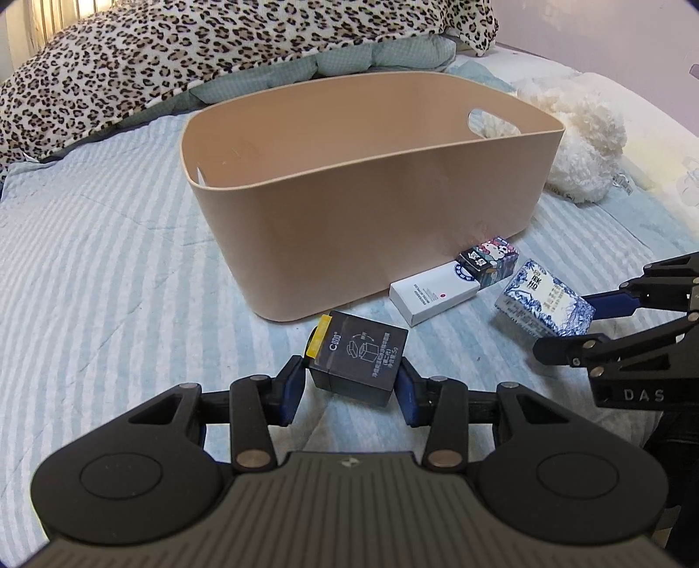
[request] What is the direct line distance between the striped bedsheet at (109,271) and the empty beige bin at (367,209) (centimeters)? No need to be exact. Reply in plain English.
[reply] Measured in 3D, the distance from the striped bedsheet at (109,271) to the empty beige bin at (367,209) is 26 centimeters.
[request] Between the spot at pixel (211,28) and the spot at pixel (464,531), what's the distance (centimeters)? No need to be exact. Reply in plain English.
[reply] Measured point to point, the spot at pixel (211,28) and the spot at pixel (464,531) are 78 centimeters apart.
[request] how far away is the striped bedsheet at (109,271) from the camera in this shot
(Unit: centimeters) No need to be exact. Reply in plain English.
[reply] In this image, the depth of the striped bedsheet at (109,271) is roughly 26 centimeters.
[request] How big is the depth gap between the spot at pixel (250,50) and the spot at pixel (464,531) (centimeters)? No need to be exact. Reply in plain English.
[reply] The distance from the camera to the spot at pixel (250,50) exceeds that to the spot at pixel (464,531) by 50 centimeters.
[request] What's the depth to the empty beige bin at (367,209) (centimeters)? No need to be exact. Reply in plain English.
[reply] The empty beige bin at (367,209) lies at roughly 17 centimeters from the camera.
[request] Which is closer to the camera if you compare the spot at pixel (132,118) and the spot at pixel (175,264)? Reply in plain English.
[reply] Between the spot at pixel (132,118) and the spot at pixel (175,264), the one that comes first in depth is the spot at pixel (175,264).
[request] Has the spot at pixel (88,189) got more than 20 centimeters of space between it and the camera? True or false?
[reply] true
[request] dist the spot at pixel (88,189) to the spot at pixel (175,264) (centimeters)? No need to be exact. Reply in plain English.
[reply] The segment joining the spot at pixel (88,189) and the spot at pixel (175,264) has a length of 32 centimeters.
